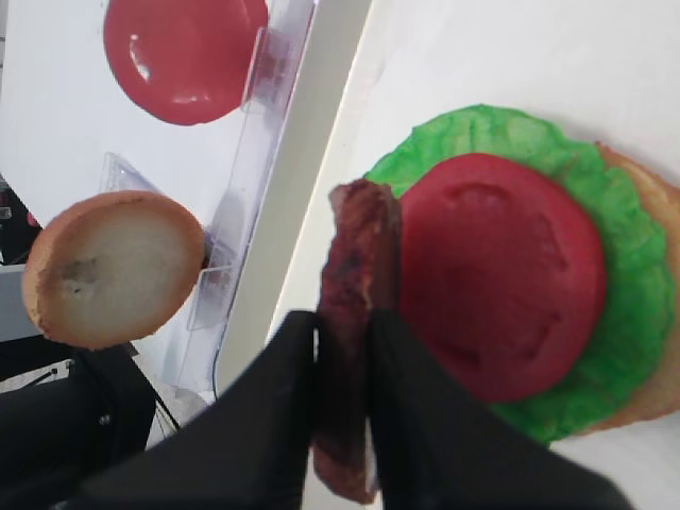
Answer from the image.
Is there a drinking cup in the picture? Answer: No, there isn't one.
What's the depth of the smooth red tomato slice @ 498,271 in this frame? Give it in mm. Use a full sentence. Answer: The distance between the camera and the smooth red tomato slice @ 498,271 comes out to 164 mm.
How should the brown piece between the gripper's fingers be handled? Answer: Keep a steady, gentle grip on it so it doesn't slip or get squashed.
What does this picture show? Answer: A dark gripper holds a brown patty-like piece beside a toy-like sandwich stack of bread, green lettuce and a red tomato slice, with more pieces on the left.
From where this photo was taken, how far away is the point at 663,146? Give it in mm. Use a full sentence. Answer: The z-distance from the camera to the point at 663,146 is 161 mm.
